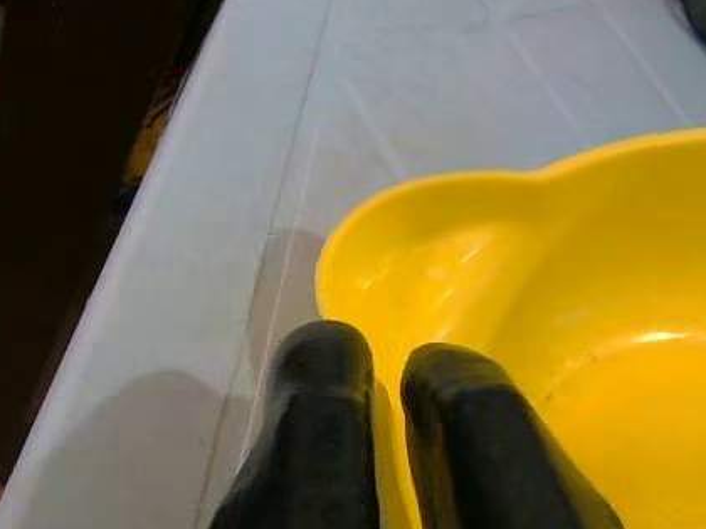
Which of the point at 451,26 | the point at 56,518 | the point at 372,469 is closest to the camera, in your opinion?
the point at 372,469

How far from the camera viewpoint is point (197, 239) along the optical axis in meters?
0.153

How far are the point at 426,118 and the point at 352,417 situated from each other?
0.171m

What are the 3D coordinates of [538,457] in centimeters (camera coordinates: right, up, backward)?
(1.9, -1.9, -6.7)

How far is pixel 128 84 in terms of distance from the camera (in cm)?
27.9

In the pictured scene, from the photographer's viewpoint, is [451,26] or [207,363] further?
[451,26]

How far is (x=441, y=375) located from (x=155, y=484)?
62mm

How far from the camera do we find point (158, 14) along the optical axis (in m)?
0.244

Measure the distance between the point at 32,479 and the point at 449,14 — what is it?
0.767 feet

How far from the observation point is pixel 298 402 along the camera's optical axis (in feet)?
0.246

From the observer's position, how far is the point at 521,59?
11.44 inches

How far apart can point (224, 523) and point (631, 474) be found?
0.114 metres

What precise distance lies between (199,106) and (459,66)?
0.393ft

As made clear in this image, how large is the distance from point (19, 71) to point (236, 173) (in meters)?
0.165

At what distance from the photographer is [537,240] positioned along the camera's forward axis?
15.2cm

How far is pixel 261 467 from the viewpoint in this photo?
67mm

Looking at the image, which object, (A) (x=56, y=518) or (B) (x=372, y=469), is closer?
(B) (x=372, y=469)

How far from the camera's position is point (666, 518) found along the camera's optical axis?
0.468ft

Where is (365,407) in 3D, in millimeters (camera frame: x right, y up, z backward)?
(1, -16, -76)

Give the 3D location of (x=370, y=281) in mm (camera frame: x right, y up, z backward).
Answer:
(4, -4, -151)

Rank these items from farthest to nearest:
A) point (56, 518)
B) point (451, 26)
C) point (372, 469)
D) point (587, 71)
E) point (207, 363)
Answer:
1. point (587, 71)
2. point (451, 26)
3. point (207, 363)
4. point (56, 518)
5. point (372, 469)

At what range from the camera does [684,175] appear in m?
0.146

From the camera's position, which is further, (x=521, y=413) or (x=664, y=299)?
(x=664, y=299)
